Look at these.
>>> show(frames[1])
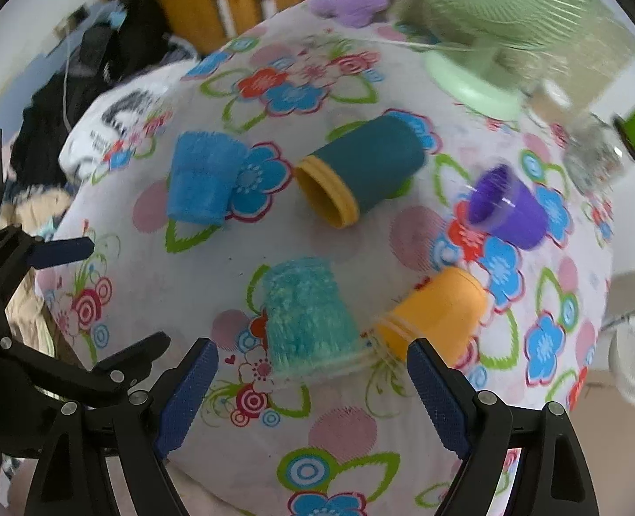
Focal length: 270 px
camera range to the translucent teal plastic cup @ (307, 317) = 6.4 inches
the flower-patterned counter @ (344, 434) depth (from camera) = 7.8 inches
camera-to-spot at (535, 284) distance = 9.0 inches
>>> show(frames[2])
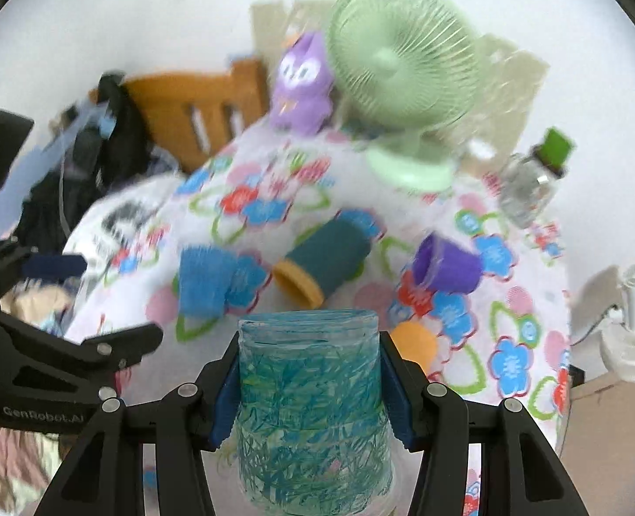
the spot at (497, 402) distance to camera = 9.2 inches
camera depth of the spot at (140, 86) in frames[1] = 16.9 inches
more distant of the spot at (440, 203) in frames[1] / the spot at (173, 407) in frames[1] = The spot at (440, 203) in frames[1]
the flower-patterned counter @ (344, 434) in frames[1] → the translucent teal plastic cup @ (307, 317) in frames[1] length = 4.9 inches
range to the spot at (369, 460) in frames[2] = 3.0 inches
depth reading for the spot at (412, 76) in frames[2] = 9.6 inches
